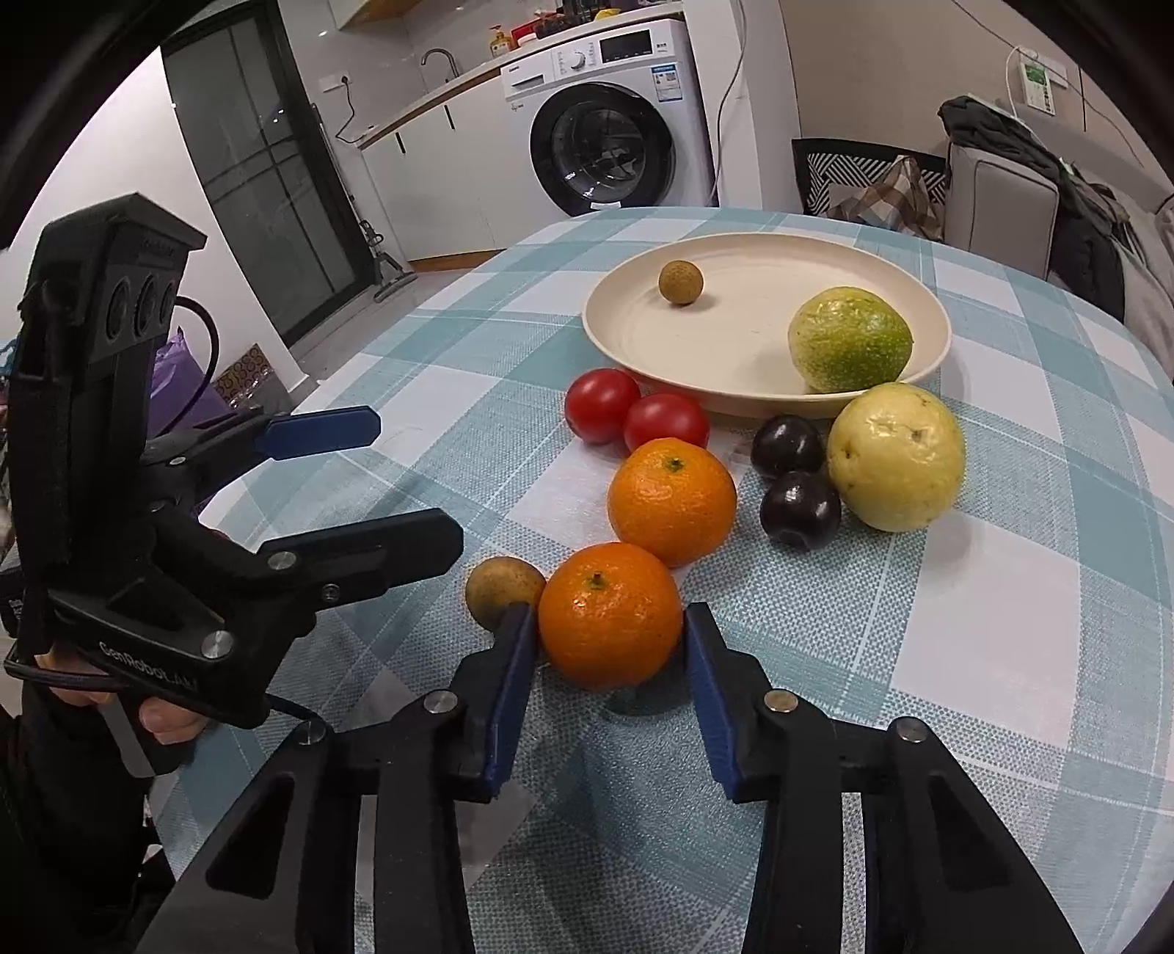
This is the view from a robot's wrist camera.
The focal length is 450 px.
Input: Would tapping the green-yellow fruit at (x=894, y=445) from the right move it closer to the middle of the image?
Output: yes
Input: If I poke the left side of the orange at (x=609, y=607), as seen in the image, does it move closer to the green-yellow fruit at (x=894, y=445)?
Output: yes
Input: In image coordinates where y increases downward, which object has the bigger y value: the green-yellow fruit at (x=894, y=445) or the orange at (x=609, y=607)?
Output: the orange
